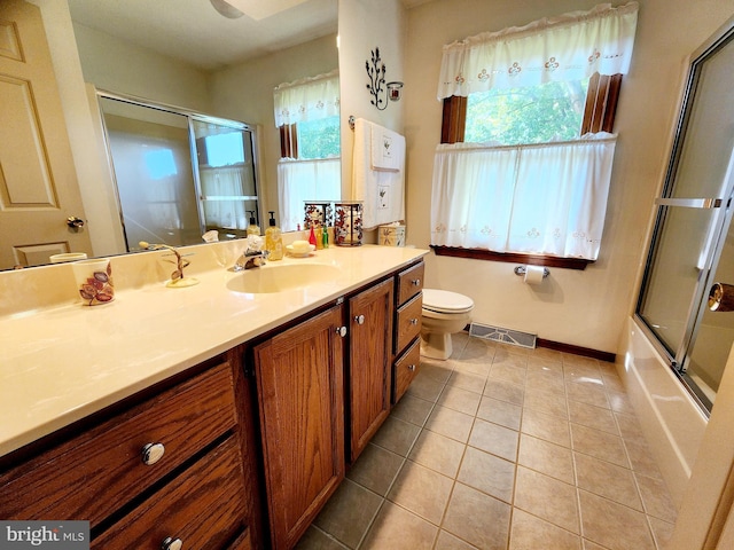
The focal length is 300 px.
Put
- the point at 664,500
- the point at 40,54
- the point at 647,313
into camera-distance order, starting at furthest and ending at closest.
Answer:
the point at 647,313, the point at 664,500, the point at 40,54

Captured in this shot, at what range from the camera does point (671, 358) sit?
1.38 meters

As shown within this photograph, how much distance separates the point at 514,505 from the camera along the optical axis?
44.1 inches

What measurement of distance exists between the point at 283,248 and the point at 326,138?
0.67 m

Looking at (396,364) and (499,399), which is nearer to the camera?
(396,364)

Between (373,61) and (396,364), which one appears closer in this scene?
(396,364)

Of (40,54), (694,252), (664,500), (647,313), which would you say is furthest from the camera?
(647,313)

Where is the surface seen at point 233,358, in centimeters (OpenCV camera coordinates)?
(-29, 18, 65)

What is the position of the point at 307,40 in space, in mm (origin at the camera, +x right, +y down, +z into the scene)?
(-282, -1120, 1427)

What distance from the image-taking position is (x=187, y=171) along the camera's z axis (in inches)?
41.8

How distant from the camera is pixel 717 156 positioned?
144 centimetres

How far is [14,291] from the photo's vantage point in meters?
0.75

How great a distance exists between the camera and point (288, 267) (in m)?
1.29

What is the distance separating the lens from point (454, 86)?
6.86 feet

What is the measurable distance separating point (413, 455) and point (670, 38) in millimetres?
2538

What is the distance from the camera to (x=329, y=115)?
1.60m

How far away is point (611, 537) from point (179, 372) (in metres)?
1.45

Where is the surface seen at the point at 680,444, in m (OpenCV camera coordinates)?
(1.22, 0.66, 1.16)

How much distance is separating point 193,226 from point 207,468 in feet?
2.73

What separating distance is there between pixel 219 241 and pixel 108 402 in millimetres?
855

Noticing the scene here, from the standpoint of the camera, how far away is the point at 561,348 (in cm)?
221

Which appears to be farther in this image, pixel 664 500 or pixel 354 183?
pixel 354 183

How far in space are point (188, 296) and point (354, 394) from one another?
26.1 inches
